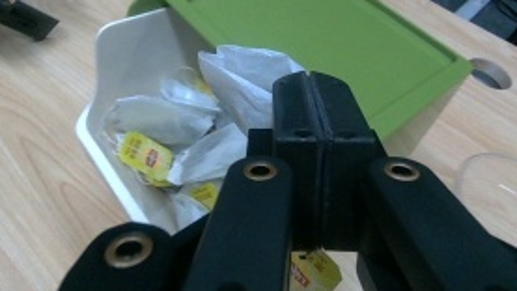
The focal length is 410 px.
**Question:** If this image were rotated 180 degrees, on which side of the green lid would the yellow tag near (144, 153) be, right or left?
**Answer:** right

**Question:** After the wrist spins the camera half a turn around its viewing axis, where would the green lid be relative to the yellow tag near (144, 153): right or left?
**Answer:** left

**Question:** Ranking the objects by how close they appear to the image's bottom edge, closest first, does the yellow tag near (144, 153) rank above the green lid?
**Answer:** yes

